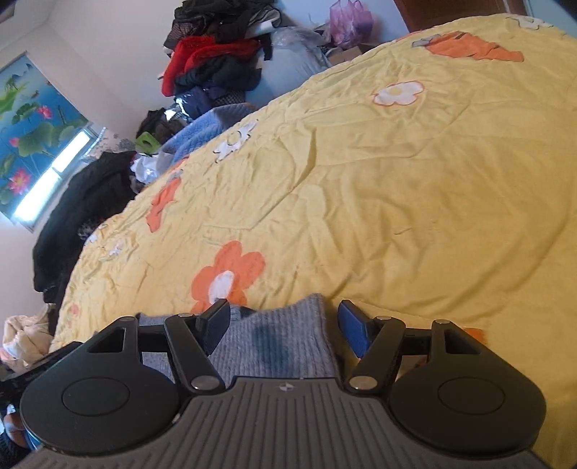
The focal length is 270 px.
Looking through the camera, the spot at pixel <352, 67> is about 0.366 meters away.
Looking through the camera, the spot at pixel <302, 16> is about 1.461 meters away.
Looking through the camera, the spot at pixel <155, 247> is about 0.391 meters away.
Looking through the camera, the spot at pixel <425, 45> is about 0.286 meters away.
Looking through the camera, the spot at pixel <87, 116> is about 1.908 meters away.
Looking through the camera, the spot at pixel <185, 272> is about 0.299 meters away.
